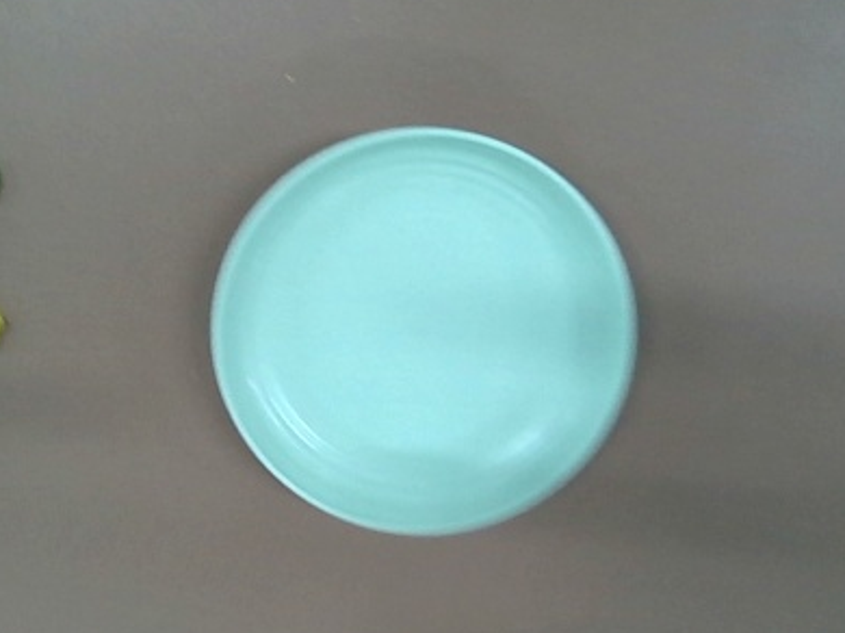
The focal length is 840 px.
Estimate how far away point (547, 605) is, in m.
0.47
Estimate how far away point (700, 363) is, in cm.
42.6
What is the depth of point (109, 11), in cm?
37.8
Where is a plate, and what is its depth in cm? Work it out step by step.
Location: (427, 308)
Edges: (211, 331), (635, 331)
Apparent size = 635 - 211 = 424 px
True size: about 20.0 cm
Distance = focal length * true size / apparent size = 840 * 20.0 / 424 = 39.6 cm
